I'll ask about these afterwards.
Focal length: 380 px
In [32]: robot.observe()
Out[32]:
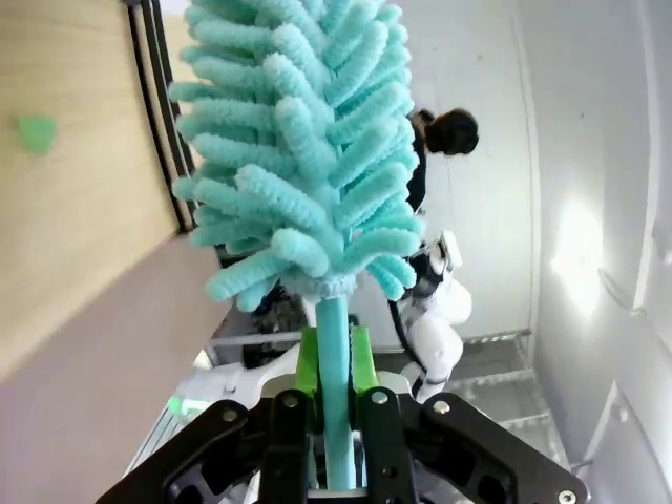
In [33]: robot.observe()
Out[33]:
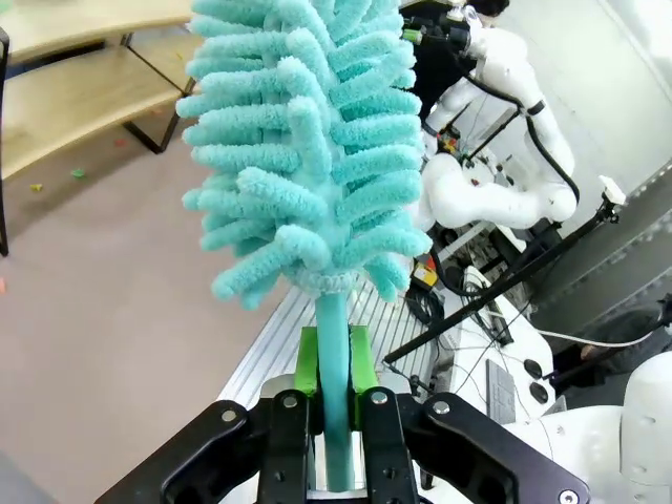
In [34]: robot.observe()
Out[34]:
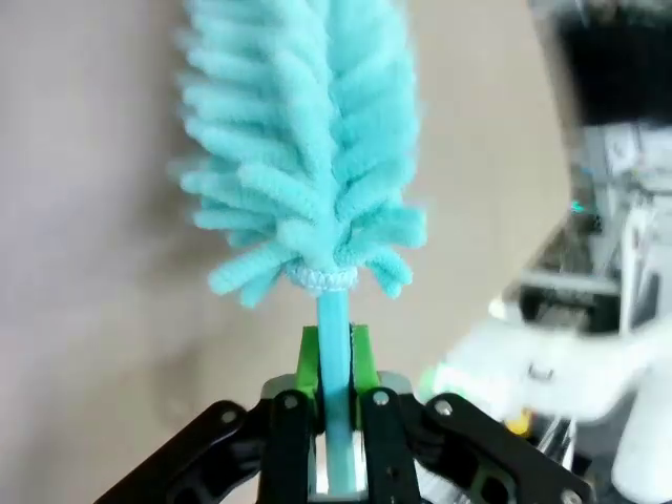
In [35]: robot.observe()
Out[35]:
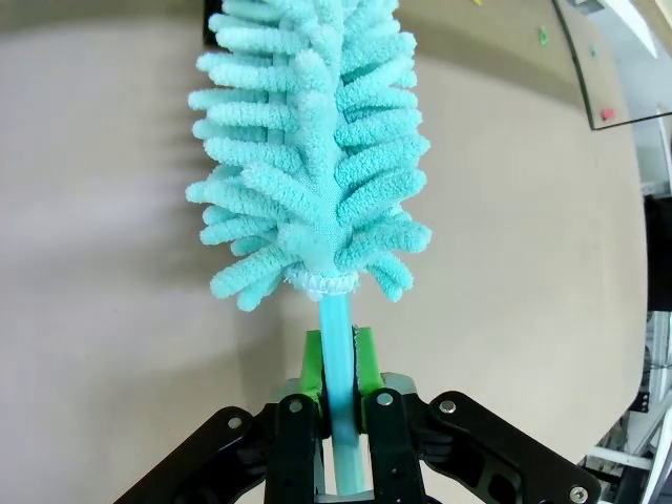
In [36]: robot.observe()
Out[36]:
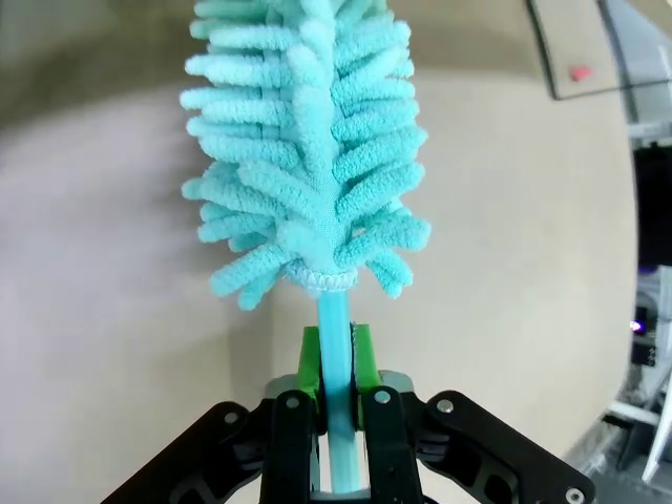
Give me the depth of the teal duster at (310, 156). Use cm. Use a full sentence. The teal duster at (310, 156) sits 9.8 cm from the camera.
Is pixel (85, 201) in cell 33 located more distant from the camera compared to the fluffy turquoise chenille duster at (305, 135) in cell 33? Yep
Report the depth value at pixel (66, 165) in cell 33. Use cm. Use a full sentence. The camera depth at pixel (66, 165) in cell 33 is 57.9 cm.
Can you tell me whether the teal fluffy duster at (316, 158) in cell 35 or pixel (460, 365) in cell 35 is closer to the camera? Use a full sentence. Of the two, the teal fluffy duster at (316, 158) in cell 35 and pixel (460, 365) in cell 35, the one nearest the camera is the teal fluffy duster at (316, 158) in cell 35.
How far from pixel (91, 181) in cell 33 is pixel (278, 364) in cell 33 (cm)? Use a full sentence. The estimated distance from pixel (91, 181) in cell 33 to pixel (278, 364) in cell 33 is 50.5 cm.
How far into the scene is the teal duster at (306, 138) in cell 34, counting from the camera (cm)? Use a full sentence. The teal duster at (306, 138) in cell 34 sits 9.5 cm from the camera.
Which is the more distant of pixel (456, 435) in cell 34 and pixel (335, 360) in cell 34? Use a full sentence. Comparing pixel (335, 360) in cell 34 and pixel (456, 435) in cell 34, the more distant object is pixel (335, 360) in cell 34.
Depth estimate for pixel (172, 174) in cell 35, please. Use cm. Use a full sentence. Seen from the camera, pixel (172, 174) in cell 35 lies at a depth of 15.1 cm.
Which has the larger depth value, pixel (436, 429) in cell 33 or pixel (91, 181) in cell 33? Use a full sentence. Between pixel (91, 181) in cell 33 and pixel (436, 429) in cell 33, the one that lies farther from the camera is pixel (91, 181) in cell 33.
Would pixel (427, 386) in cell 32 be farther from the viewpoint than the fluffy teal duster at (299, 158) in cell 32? Yep
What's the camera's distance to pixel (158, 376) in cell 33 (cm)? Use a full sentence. From where the picture was taken, pixel (158, 376) in cell 33 is about 51.5 cm away.
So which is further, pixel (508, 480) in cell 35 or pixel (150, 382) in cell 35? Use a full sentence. Between pixel (508, 480) in cell 35 and pixel (150, 382) in cell 35, the more distant from the lens is pixel (150, 382) in cell 35.
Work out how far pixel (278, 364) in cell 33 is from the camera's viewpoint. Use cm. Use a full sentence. The photo places pixel (278, 364) in cell 33 at a depth of 68.2 cm.
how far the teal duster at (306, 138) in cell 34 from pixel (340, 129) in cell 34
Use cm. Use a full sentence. distance from the teal duster at (306, 138) in cell 34 to pixel (340, 129) in cell 34 is roughly 1.2 cm
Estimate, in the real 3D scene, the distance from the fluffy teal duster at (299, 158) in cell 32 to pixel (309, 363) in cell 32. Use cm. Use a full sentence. The distance from the fluffy teal duster at (299, 158) in cell 32 to pixel (309, 363) in cell 32 is 6.8 cm.
